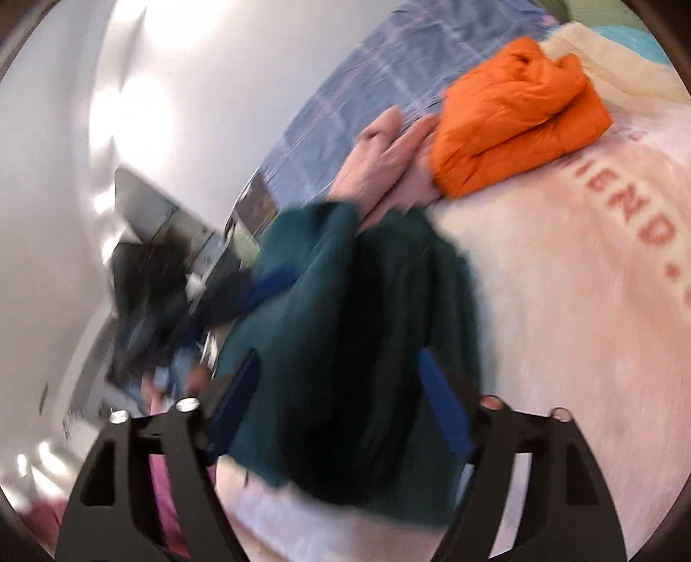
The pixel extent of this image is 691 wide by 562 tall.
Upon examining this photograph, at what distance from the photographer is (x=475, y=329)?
6.80 inches

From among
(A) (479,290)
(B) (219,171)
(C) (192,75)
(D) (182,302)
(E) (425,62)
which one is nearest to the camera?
(D) (182,302)

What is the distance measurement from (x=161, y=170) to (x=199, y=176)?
1.480ft

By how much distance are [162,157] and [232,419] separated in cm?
226.8

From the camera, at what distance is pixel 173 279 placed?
232 millimetres

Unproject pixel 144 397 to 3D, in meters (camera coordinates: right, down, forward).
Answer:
(-0.187, 0.115, 0.181)

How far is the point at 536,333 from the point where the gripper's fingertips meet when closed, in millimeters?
124

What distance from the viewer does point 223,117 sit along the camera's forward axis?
1266 mm

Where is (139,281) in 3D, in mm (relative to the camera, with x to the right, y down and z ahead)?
(-182, 5, 189)

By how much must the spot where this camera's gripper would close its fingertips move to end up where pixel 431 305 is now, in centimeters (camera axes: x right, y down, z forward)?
(5.9, -1.7, 3.8)

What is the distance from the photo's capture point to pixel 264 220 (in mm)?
1500

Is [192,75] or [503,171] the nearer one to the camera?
[503,171]

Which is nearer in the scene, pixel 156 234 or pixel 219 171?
pixel 219 171

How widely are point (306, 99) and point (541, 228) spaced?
4.267 feet

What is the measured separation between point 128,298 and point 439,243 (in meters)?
0.263

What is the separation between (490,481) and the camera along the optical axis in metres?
0.038

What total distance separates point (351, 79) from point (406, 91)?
0.833 feet

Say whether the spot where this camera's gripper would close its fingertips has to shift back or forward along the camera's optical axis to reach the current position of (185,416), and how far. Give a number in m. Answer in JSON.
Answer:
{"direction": "back", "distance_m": 0.071}

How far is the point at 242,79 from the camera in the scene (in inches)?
41.94

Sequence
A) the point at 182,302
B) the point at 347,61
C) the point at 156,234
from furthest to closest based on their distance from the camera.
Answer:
the point at 156,234, the point at 347,61, the point at 182,302

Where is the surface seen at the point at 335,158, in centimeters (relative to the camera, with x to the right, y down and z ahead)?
(-2.4, -50.8, 105.6)

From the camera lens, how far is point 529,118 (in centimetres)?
15.7

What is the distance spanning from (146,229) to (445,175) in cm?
421.1

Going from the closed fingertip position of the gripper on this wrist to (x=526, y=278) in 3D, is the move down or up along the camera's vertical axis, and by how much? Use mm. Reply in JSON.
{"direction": "up", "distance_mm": 35}

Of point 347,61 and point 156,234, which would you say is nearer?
point 347,61

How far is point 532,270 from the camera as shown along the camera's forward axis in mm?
158

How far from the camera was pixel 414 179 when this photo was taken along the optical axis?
0.987 ft
